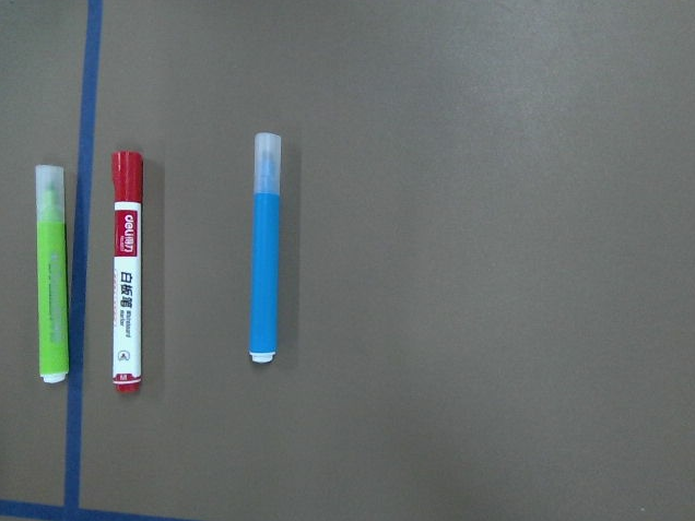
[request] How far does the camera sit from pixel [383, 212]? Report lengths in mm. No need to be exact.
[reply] Estimated at 297mm.
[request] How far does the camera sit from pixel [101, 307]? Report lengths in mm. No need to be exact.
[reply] Estimated at 316mm.
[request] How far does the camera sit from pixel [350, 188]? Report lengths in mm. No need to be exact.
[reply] Estimated at 300mm.
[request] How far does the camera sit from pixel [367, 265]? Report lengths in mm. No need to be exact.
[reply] Estimated at 297mm.
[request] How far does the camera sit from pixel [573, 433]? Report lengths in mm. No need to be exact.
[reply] Estimated at 280mm.
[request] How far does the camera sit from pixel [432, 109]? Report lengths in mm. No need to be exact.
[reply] Estimated at 296mm.
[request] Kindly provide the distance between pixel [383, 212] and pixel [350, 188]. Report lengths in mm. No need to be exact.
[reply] Approximately 24mm.
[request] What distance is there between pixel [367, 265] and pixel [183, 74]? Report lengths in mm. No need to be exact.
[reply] About 166mm, straight-line.
